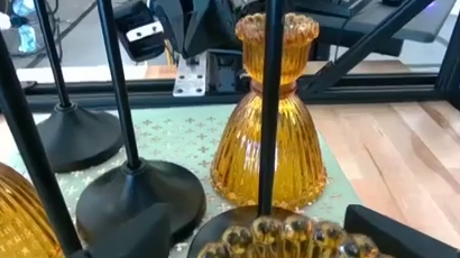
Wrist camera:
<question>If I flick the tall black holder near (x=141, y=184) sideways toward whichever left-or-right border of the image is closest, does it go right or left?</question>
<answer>left</answer>
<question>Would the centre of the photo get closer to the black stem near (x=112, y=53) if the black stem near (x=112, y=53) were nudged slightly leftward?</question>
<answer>no</answer>
